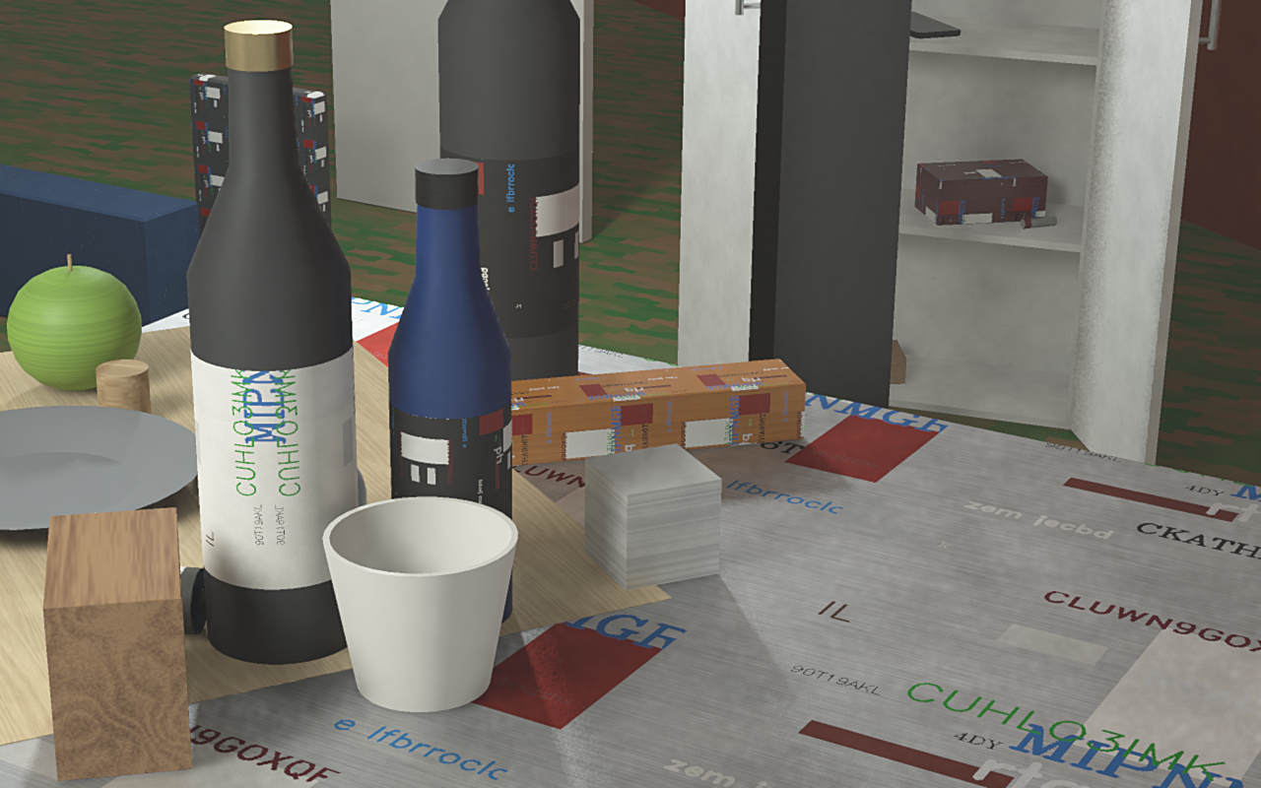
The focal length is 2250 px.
Query: What's the z-distance of the box at (655, 411) from the camera? (in m) Reply in plain English.
Result: 1.33 metres from the camera.
Query: Now determine: the surface at (1248, 103) or the bottle at (450, 358), which is farther from the camera? Reply in plain English.
Result: Farther: the surface at (1248, 103)
Query: Looking at this photo, is the surface at (58, 694) or the cube at (652, 516) farther from where the picture was taken? Reply in plain English.
Result: The cube at (652, 516), it's more distant.
Query: Kindly provide the distance between the surface at (165, 153) and the cup at (422, 616). (in m) Reply in plain English.
Result: 3.56 metres or so.
Query: Which one is less deep in the scene, the surface at (30, 329) or the cup at (422, 616)? Reply in plain English.
Result: It's the cup at (422, 616).
Query: In the actual world, the box at (655, 411) is how far from the surface at (0, 333)? (in m) Reply in plain English.
Result: Approximately 2.29 metres.
Query: Please report the distance between the lens and the surface at (165, 153). (in m) Reply in plain English.
Result: Maybe 4.43 metres.
Query: Guess how far the surface at (0, 333) is from the lens. (in m) Reply in plain English.
Result: The camera is 3.41 metres from the surface at (0, 333).
